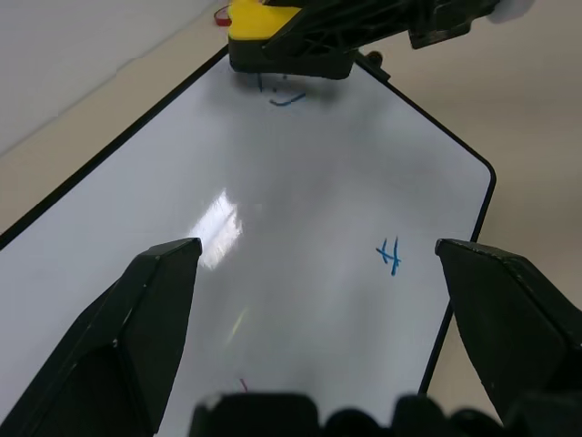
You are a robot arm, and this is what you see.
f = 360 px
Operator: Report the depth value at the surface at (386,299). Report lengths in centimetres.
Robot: 19.1 centimetres
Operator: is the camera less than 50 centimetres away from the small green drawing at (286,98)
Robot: Yes
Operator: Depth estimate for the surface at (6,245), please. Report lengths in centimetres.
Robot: 14.2 centimetres
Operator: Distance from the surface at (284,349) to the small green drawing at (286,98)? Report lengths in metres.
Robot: 0.141 metres
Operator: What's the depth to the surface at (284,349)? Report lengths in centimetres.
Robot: 16.5 centimetres
